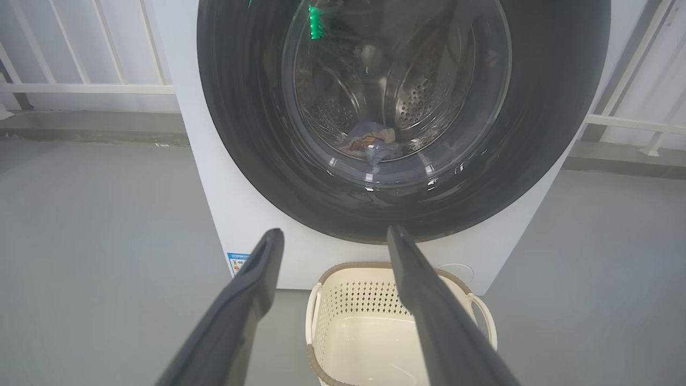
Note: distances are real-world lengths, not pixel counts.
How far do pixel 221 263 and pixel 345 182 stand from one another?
0.436m

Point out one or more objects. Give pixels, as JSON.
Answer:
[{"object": "cream basket", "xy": [321, 316]}]

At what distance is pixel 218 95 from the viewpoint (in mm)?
312

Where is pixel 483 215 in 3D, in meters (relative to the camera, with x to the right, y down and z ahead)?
(0.217, 0.042, 0.401)

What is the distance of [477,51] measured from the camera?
0.331m

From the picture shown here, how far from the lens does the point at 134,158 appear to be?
1003 millimetres

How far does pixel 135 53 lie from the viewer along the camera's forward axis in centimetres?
102.8

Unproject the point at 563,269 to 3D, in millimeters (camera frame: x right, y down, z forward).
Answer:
(600, 223, 691)

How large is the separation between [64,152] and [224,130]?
1221 millimetres

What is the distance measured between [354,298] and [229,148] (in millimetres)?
385

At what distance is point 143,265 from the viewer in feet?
2.098

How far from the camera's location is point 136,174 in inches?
36.41

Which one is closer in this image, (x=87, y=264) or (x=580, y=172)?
(x=87, y=264)

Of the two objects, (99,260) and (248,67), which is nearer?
(248,67)

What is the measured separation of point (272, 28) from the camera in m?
0.309

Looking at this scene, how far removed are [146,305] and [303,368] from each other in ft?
1.227

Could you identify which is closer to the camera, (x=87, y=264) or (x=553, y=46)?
(x=553, y=46)

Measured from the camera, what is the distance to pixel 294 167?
1.290 ft
